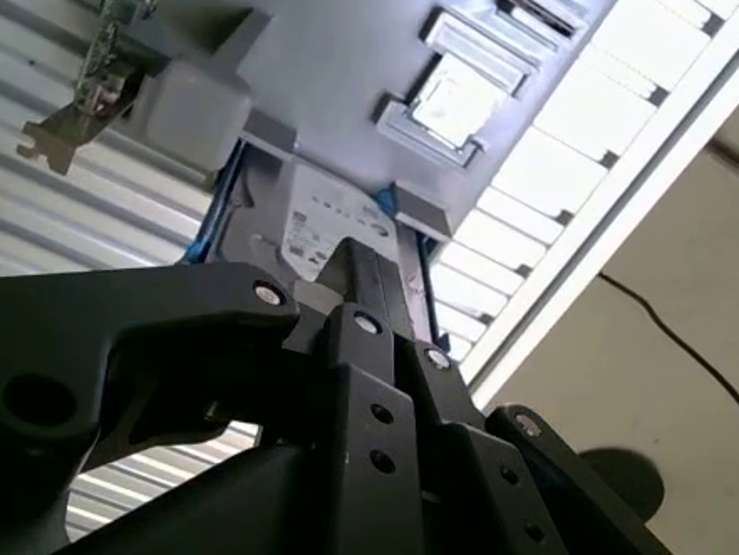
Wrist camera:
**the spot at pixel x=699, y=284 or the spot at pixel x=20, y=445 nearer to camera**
the spot at pixel x=20, y=445

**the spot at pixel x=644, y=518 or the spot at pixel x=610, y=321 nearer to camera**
the spot at pixel x=610, y=321

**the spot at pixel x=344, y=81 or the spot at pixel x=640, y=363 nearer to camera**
the spot at pixel x=344, y=81

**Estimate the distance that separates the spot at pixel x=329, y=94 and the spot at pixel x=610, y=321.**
120 cm

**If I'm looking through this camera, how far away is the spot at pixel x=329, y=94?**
34 cm

